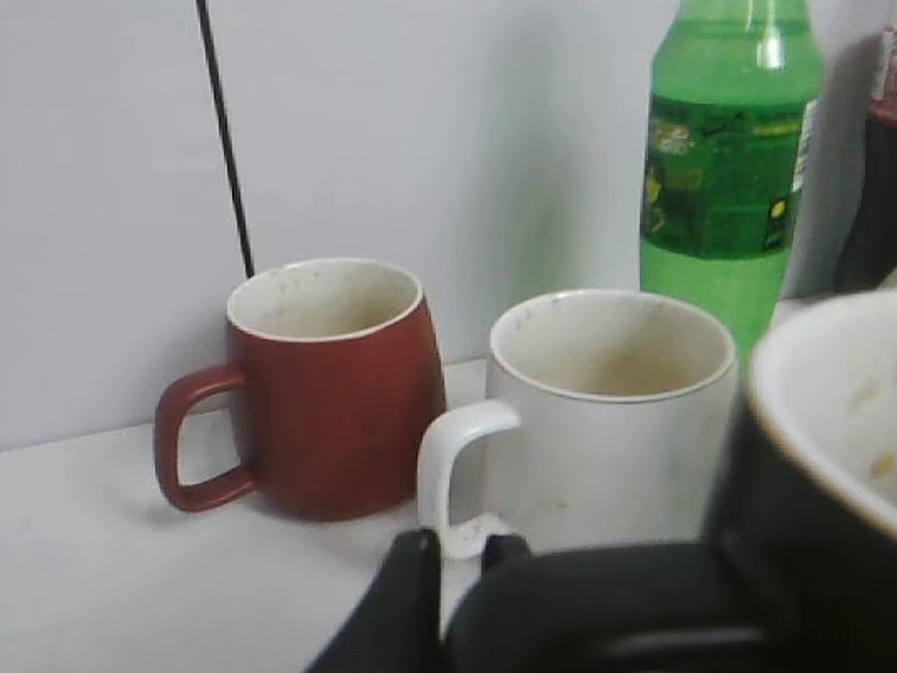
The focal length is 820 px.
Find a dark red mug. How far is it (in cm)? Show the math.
Location: (324, 383)
Endpoints: (166, 389), (443, 389)
Size in pixels = 443 - 166 = 277 px
Real size ≈ 10.6 cm
Depth = focal length · real size / size in pixels = 820 · 10.6 / 277 = 31.4 cm
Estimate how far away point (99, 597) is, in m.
0.30
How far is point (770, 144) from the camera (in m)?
0.30
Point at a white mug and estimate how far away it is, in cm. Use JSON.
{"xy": [608, 418], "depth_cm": 24.8}
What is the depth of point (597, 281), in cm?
45.7
